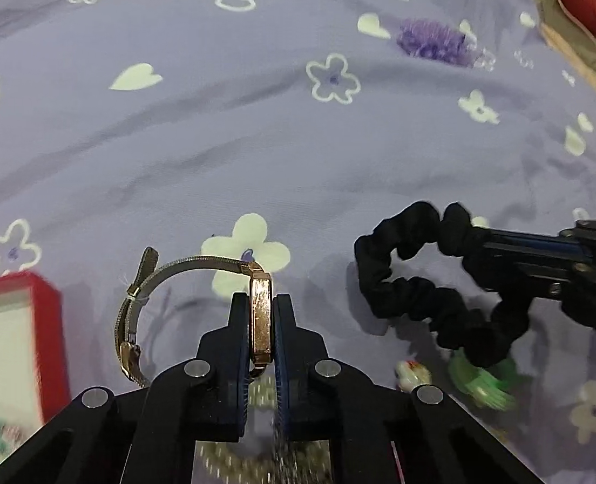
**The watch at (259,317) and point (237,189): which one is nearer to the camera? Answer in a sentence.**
In the depth comparison of the watch at (259,317) and point (237,189), the closer one is the watch at (259,317).

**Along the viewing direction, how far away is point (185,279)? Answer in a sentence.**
Looking through the camera, point (185,279) is about 0.15 m away.

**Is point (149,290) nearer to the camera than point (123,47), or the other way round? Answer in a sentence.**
The nearer to the camera, of point (123,47) and point (149,290), is point (149,290).

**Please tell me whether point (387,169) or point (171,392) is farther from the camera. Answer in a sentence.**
Between point (387,169) and point (171,392), the one lying at greater depth is point (387,169).

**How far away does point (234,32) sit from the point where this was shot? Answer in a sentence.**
The distance between the camera and point (234,32) comes out to 0.23 m.

